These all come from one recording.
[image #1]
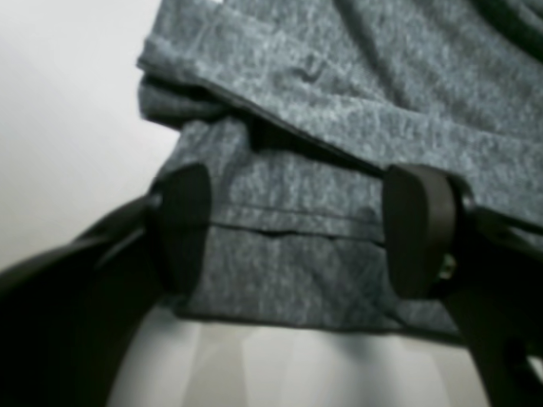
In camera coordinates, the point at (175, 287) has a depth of 8.8 centimetres.
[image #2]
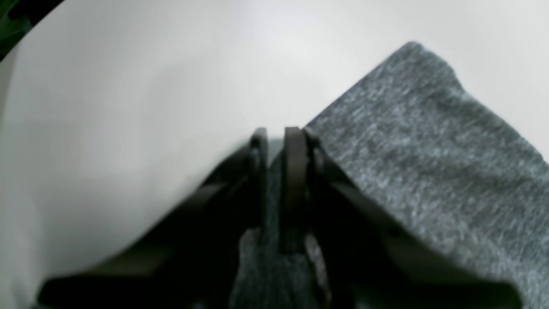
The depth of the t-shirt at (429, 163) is 12.4 centimetres.
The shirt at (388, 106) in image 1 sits 14.4 centimetres from the camera.
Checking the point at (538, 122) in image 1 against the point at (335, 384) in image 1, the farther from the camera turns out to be the point at (538, 122) in image 1.
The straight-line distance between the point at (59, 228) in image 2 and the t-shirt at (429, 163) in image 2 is 19.7 centimetres.
